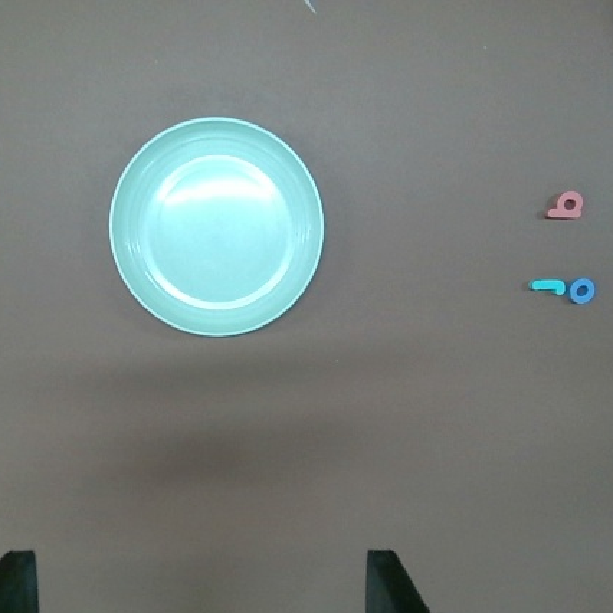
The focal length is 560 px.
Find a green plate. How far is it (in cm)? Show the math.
Pixel: (216, 225)
Edges: (140, 150), (294, 305)
Size in pixels = √((294 − 140)² + (305 − 150)²) = 218 px
True size ≈ 19.9 cm
Depth = focal length × true size / size in pixels = 560 × 19.9 / 218 = 51.1 cm
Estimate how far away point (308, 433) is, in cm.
57.7
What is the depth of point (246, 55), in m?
0.505
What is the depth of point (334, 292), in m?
0.549
